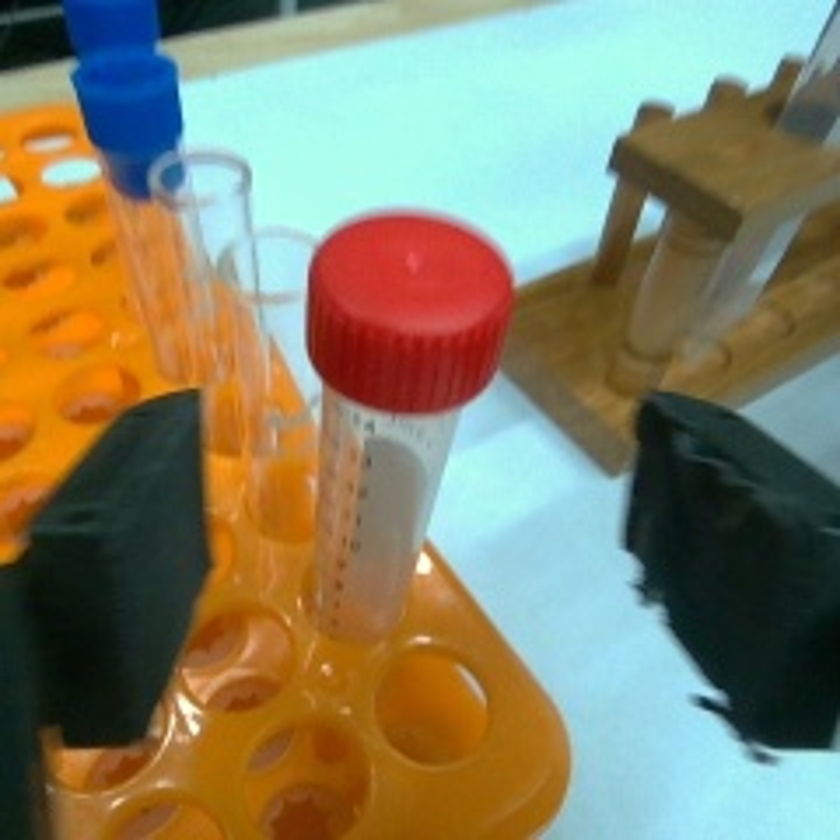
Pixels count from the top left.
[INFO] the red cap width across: 1.9 cm
